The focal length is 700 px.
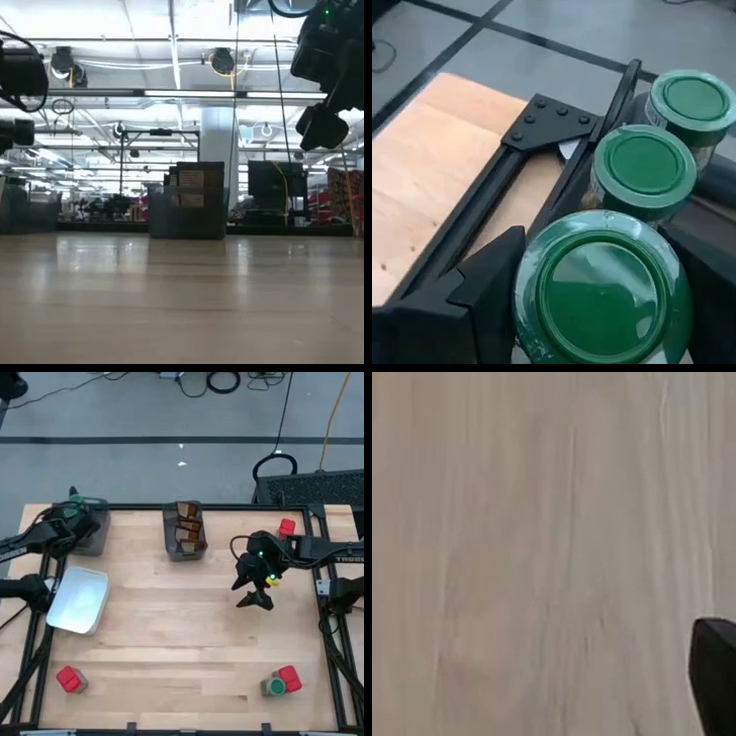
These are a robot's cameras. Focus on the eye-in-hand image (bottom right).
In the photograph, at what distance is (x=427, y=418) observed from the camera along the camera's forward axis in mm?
284

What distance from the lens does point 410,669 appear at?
0.829 ft

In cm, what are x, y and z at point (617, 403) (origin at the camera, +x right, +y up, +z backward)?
(2.2, 5.6, -26.5)

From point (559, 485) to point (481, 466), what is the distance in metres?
0.03

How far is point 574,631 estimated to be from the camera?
9.57 inches

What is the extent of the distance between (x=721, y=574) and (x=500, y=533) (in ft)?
0.25

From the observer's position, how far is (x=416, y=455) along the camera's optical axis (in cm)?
28.0

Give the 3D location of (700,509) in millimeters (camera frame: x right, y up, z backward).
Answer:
(47, 15, -246)

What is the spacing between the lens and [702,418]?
0.26 meters

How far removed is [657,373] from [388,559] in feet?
0.40

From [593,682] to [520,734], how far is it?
3.0cm

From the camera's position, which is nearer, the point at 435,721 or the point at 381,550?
the point at 435,721

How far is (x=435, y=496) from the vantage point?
0.27 m

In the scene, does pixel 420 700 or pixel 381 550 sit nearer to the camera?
pixel 420 700

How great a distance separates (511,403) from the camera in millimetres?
276

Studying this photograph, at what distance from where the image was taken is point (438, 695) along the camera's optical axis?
0.25m

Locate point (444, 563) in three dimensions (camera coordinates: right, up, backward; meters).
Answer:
(-0.042, -0.004, -0.262)

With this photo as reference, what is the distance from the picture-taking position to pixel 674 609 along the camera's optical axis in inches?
9.36

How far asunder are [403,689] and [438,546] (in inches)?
2.16
